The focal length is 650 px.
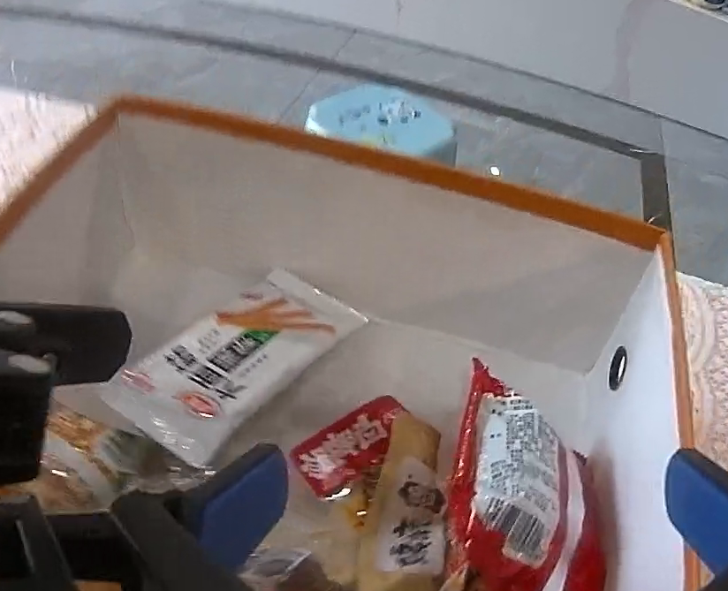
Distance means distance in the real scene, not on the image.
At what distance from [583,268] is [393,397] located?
120 mm

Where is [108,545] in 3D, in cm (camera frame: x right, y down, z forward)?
(-3.8, 3.5, 8.5)

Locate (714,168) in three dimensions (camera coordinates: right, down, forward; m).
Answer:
(0.802, -0.301, 1.364)

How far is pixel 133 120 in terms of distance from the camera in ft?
1.079

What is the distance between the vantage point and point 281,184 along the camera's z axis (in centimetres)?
33.4

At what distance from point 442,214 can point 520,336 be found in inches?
3.48

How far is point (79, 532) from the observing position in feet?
0.280

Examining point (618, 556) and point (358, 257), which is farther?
point (358, 257)

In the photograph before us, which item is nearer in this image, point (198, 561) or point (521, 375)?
point (198, 561)

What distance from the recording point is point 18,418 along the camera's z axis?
104 mm

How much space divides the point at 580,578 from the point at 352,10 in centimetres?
156.3

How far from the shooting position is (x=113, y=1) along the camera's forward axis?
163.2 cm

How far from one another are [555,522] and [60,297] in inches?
10.45

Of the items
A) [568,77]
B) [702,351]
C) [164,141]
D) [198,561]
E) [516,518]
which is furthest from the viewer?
[568,77]

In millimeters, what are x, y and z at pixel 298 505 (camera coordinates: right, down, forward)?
(-32, 96, 296)

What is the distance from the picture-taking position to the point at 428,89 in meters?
1.433

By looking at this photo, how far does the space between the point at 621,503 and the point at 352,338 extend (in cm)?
17.5

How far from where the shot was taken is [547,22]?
1429 mm

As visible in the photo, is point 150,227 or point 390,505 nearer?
point 390,505

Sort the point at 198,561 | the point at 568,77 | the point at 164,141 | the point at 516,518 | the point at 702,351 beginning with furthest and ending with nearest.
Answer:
the point at 568,77
the point at 702,351
the point at 164,141
the point at 516,518
the point at 198,561

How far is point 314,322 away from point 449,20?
1.363m

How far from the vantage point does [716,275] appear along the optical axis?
111.3 cm

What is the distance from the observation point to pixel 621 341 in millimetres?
324
